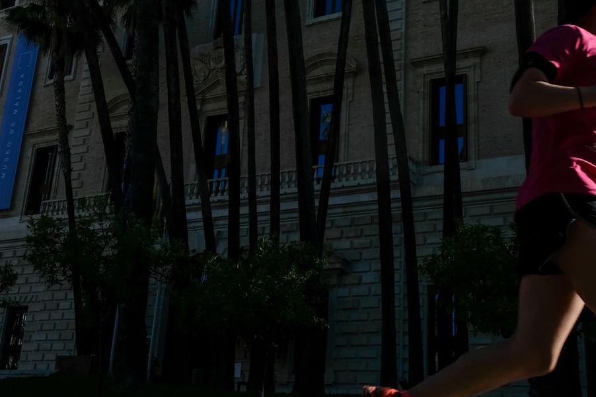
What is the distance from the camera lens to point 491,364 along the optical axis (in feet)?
8.95

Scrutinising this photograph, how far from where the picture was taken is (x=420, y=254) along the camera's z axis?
67.5 ft

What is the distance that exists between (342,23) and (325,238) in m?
5.89

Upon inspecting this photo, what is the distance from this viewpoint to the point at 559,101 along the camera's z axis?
2626 mm

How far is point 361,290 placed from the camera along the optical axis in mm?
21606

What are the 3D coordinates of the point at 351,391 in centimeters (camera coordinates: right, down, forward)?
(124, 450, 2078)

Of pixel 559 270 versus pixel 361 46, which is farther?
pixel 361 46

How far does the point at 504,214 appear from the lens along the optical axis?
20513 millimetres

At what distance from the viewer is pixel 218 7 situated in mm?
26946

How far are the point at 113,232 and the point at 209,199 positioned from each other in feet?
17.2

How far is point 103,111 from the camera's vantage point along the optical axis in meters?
20.1

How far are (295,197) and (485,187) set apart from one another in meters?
5.03

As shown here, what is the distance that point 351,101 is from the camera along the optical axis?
23814 mm

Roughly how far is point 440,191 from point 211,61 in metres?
9.26

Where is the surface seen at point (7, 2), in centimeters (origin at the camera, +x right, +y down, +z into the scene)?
(-1148, -773, 3373)

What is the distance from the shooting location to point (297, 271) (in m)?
14.4

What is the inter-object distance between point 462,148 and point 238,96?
7.62 meters

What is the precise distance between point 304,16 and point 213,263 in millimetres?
13132

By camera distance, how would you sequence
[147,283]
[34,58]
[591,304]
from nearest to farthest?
[591,304], [147,283], [34,58]

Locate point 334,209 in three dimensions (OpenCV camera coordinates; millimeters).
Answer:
(905, 273, 22418)

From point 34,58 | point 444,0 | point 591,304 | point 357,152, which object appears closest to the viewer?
point 591,304

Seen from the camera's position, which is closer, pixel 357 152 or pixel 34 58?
pixel 357 152

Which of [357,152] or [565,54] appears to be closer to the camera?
[565,54]
